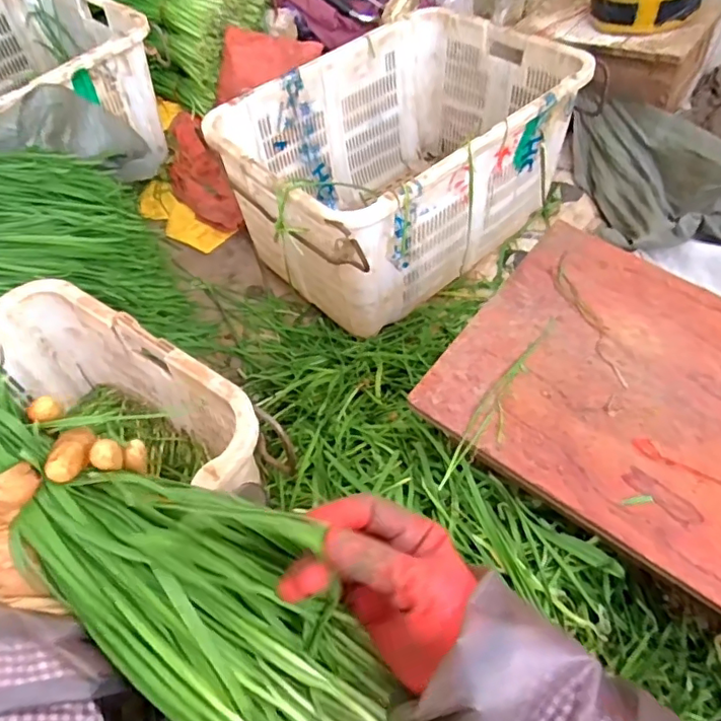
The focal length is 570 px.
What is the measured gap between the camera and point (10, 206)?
917 millimetres

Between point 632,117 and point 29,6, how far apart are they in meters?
1.571

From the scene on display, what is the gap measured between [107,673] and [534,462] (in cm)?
44.6

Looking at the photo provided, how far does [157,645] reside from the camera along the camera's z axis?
12.53 inches

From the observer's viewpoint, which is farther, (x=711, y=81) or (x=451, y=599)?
(x=711, y=81)

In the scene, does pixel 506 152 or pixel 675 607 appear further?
pixel 506 152

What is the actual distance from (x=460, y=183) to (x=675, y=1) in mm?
760

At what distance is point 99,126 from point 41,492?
1.203 metres

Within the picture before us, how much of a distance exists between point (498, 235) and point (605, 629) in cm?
90.5

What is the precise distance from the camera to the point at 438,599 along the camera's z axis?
0.295 meters

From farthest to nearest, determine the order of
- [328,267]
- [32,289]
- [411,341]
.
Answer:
[411,341] > [328,267] > [32,289]

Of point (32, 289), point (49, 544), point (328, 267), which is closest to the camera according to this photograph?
point (49, 544)

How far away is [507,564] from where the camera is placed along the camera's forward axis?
58.3 cm

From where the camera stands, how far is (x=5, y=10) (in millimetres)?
1436

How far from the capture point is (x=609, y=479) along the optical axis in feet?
1.997

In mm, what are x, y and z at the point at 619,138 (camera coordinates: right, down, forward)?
(642, -552, 1427)

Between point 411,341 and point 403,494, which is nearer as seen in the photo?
point 403,494

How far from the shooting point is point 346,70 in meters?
1.285

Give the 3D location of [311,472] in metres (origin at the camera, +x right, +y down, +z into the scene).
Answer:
(-0.063, 0.144, 0.730)

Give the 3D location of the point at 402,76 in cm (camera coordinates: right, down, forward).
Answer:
(10.3, -70.8, 141.5)

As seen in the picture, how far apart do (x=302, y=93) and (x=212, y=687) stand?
1197mm

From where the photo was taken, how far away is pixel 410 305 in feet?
3.890

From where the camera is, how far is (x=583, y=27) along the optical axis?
143.3 cm
